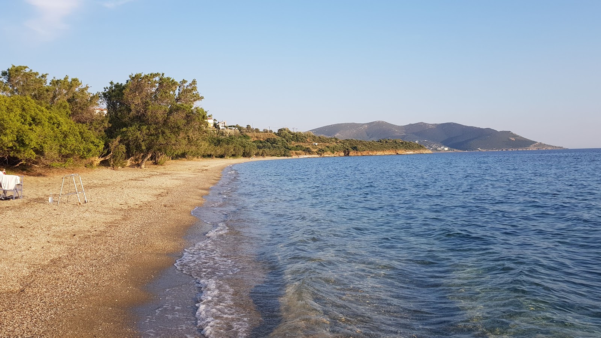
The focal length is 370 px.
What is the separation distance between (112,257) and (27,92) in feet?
93.1

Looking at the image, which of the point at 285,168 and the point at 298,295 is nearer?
the point at 298,295

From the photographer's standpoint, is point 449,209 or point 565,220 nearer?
point 565,220

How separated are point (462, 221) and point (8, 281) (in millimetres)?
15033

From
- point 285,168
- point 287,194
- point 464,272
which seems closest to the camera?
point 464,272

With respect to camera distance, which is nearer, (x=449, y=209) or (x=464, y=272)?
(x=464, y=272)

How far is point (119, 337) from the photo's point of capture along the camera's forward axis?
5637 millimetres

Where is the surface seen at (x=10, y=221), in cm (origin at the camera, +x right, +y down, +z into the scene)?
(-901, 163, 1153)

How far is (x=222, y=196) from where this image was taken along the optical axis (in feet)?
78.6

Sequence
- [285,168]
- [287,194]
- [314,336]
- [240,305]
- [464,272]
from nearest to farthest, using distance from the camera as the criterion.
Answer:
1. [314,336]
2. [240,305]
3. [464,272]
4. [287,194]
5. [285,168]

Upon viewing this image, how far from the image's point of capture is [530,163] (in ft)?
222

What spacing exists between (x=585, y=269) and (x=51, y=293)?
464 inches

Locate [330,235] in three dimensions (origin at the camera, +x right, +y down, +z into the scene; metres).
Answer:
(1.07, 2.38, 13.27)

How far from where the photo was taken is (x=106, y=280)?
788 cm

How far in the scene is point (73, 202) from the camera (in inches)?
610

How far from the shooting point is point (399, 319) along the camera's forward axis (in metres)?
6.54

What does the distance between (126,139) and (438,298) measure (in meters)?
34.2

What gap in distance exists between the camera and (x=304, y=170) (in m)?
61.8

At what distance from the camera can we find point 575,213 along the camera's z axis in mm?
16781

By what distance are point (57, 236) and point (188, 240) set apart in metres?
3.62

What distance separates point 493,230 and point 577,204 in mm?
9485

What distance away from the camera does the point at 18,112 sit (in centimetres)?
2088

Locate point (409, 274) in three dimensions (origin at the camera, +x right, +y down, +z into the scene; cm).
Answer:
(265, 256, 902)
